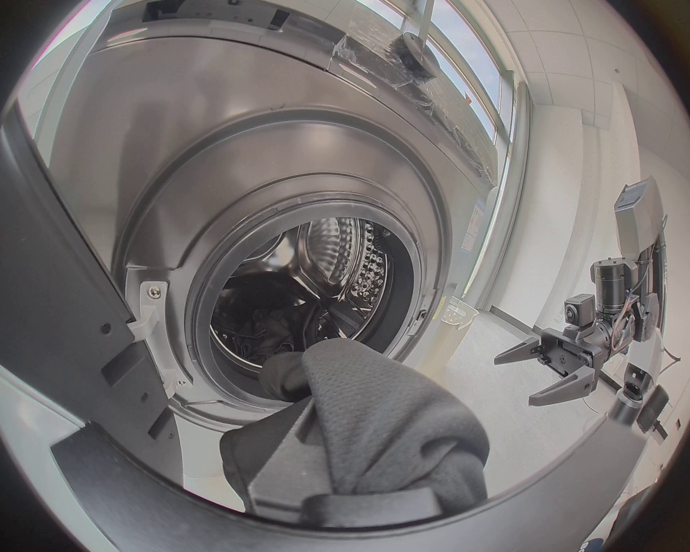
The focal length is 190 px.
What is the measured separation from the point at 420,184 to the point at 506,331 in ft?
7.202

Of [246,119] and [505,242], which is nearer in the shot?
[246,119]

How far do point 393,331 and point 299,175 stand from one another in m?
0.287

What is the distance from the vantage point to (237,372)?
226 mm

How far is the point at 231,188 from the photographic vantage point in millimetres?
112

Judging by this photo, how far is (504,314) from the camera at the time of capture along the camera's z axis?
70.08 inches

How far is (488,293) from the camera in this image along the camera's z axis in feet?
5.888

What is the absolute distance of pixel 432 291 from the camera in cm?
31.5

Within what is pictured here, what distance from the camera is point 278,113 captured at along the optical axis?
10.0 centimetres

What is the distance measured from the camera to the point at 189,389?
0.150 m

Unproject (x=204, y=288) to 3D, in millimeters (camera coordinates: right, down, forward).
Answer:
(-111, 10, 127)

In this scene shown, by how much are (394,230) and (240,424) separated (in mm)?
360

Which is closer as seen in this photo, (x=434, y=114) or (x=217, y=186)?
(x=217, y=186)

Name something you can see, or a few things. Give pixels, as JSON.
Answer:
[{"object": "drum", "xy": [317, 287]}, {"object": "garment", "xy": [389, 423]}]

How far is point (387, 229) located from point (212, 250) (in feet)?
0.553

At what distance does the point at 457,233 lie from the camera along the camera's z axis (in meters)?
0.277

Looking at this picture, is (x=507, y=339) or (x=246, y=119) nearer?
(x=246, y=119)

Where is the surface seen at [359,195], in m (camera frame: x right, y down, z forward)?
(0.014, -0.075, 0.166)
